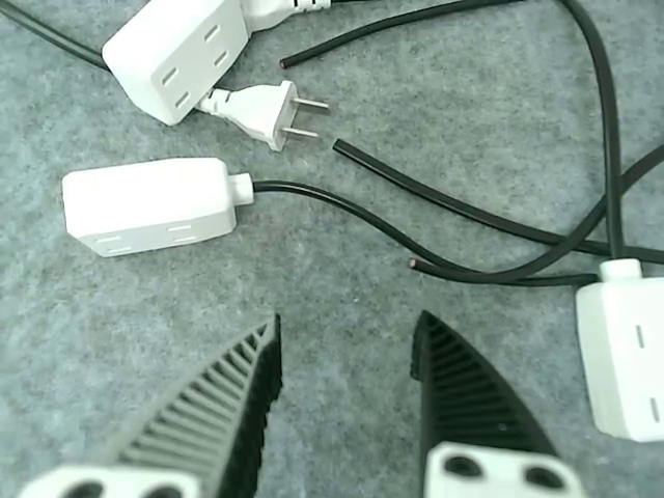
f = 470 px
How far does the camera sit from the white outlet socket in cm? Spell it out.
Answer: fifteen centimetres
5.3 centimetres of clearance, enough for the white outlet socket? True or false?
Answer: true
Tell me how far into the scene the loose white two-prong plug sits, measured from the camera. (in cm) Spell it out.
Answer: seventeen centimetres
